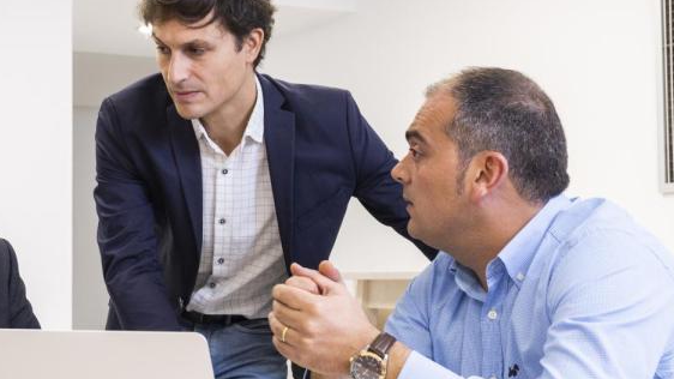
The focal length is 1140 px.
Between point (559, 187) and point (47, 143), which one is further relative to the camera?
point (47, 143)

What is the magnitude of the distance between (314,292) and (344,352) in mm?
95

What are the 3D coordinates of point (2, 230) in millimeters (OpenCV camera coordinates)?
(-1602, 196, 5363)

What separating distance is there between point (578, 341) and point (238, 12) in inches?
46.1

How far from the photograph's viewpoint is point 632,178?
4704 millimetres

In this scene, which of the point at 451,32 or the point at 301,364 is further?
the point at 451,32

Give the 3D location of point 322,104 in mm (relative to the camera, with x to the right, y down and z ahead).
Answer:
(-34, -187, 2546)

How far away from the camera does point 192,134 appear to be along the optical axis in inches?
97.8

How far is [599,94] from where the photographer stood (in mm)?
4870

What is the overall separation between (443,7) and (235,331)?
3.57 metres

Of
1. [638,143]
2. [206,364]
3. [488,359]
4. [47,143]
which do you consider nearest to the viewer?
[206,364]

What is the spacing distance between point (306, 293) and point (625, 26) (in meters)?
3.53

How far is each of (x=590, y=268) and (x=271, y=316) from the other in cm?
45

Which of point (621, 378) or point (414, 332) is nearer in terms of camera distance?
point (621, 378)

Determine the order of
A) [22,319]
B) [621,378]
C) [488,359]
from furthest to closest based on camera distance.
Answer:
[22,319], [488,359], [621,378]

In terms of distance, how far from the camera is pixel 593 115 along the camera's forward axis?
16.1 ft

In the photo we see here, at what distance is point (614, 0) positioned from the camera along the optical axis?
4.83 meters

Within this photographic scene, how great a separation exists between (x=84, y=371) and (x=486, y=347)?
699mm

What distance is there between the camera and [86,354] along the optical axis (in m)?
1.32

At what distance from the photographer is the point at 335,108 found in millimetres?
2556

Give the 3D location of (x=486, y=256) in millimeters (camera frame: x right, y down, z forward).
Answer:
(237, 107, 1837)

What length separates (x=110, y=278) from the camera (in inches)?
98.4

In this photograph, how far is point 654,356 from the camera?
60.6 inches
